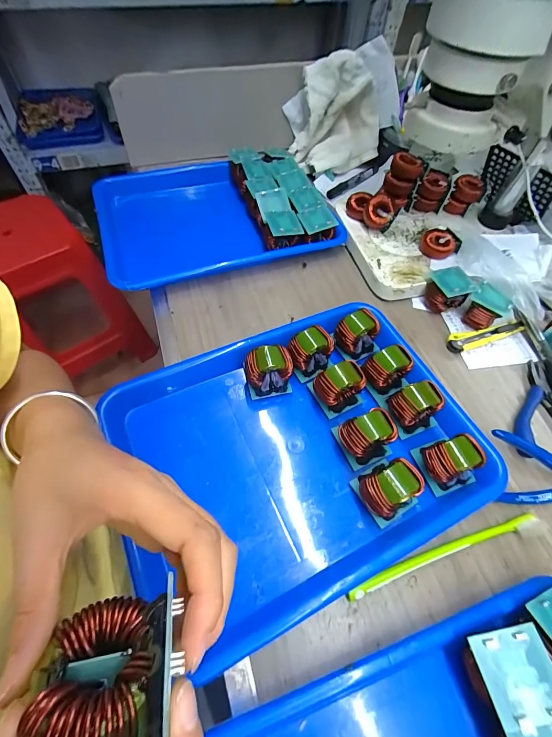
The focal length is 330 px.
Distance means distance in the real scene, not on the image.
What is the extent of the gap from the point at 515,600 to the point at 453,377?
22.6 cm

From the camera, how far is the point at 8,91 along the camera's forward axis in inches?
43.68

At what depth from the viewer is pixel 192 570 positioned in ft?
0.413

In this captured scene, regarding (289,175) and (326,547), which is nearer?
(326,547)

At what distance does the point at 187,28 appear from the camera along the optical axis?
1010mm

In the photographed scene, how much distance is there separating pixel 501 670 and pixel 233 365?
1.046 feet

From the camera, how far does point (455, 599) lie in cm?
27.6

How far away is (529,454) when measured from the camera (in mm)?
340

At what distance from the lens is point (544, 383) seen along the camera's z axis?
0.384 metres

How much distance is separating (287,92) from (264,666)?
81.1cm

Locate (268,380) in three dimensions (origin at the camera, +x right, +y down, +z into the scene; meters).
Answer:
(-0.007, 0.012, 0.350)

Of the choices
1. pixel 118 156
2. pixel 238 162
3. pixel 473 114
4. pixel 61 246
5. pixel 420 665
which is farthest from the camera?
pixel 118 156

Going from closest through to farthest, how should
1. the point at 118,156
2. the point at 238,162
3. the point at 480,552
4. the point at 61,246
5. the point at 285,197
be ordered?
the point at 480,552, the point at 285,197, the point at 238,162, the point at 61,246, the point at 118,156

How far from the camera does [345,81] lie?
546 mm

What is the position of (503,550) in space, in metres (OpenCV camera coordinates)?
(0.202, 0.162, 0.297)

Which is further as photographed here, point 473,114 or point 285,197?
point 285,197

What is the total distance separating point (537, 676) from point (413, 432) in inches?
7.40

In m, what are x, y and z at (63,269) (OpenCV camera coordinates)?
(-0.556, -0.259, 0.876)

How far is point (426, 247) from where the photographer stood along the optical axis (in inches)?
18.30

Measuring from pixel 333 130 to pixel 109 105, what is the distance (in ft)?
3.389

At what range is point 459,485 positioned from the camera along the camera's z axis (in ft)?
1.043

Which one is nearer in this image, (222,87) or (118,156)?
(222,87)

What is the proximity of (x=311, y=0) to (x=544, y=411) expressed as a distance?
123.3cm
